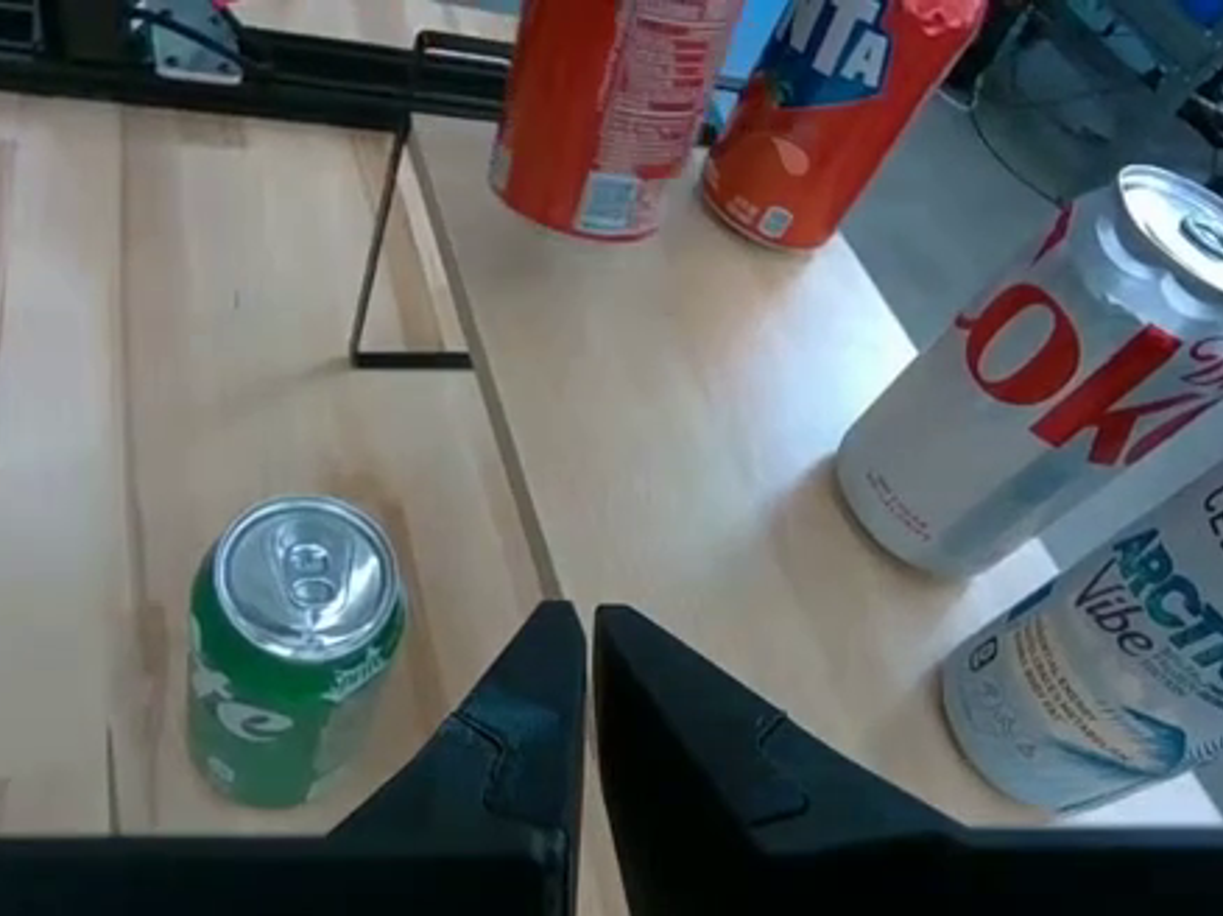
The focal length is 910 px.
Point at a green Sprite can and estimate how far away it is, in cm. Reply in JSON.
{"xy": [288, 657], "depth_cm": 24.6}
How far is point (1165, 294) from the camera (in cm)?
21.5
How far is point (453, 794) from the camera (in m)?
0.063
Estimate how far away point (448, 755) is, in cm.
6.9
